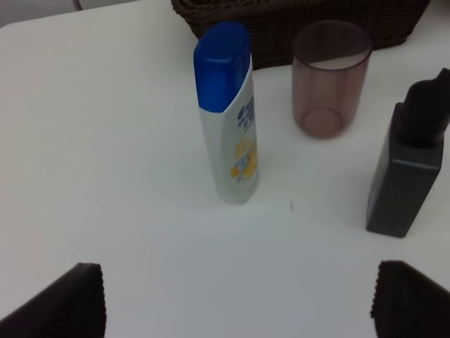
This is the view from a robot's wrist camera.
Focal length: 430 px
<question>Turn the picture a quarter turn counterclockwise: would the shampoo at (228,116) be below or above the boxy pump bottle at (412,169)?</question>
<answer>below</answer>
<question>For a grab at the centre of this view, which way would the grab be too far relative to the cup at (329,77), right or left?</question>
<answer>left</answer>
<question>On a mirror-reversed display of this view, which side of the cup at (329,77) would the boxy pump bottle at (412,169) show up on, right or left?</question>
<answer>left</answer>
